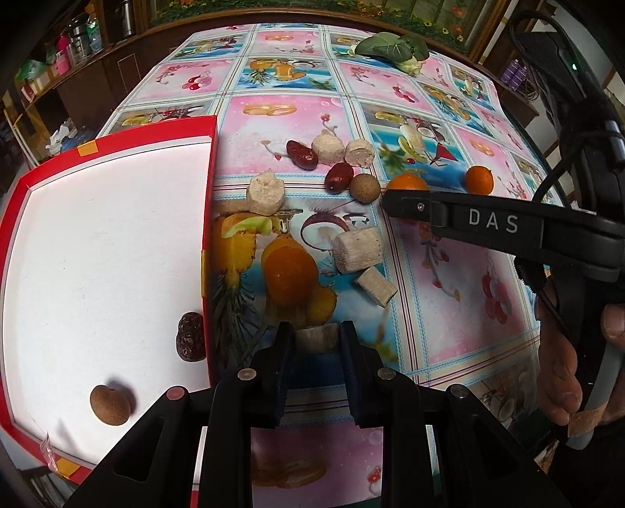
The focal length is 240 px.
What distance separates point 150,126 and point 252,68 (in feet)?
0.69

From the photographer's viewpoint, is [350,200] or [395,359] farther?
[350,200]

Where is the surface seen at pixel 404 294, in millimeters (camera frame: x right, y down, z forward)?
(64, 20, 164)

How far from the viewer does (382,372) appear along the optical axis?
77 millimetres

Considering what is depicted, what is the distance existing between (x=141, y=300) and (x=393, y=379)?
15.9 centimetres

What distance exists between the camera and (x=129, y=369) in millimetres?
116

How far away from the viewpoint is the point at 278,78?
0.25 meters

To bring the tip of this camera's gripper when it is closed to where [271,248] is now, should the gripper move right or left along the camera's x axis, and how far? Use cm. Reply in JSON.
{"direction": "left", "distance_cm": 2.9}

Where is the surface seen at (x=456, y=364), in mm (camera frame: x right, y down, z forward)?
(107, 74, 150)

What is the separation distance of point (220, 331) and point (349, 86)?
0.33m

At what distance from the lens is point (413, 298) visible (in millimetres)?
164

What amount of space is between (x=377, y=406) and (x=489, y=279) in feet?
0.61

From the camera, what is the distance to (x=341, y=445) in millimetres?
121

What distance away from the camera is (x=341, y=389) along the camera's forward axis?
13.5 centimetres

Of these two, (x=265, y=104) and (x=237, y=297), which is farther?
(x=265, y=104)

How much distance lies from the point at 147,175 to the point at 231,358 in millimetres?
163

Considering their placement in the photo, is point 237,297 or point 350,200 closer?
point 237,297

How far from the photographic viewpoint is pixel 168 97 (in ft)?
0.69

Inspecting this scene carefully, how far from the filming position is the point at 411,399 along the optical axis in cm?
6.3

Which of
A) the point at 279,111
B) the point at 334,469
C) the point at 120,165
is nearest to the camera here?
the point at 334,469

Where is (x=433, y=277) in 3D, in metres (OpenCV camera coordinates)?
(0.092, 0.008, 0.173)

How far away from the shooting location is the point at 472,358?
153 mm

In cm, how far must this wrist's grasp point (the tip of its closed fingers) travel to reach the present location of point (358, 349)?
4.0

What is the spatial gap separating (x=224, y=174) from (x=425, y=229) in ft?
0.57

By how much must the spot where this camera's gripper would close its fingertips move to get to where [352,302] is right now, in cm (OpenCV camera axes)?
(2.5, -1.1, 2.6)

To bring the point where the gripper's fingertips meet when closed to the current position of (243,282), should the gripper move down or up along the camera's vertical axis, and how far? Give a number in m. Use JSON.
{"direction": "up", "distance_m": 0.025}

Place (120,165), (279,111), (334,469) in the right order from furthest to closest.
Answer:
(279,111)
(120,165)
(334,469)
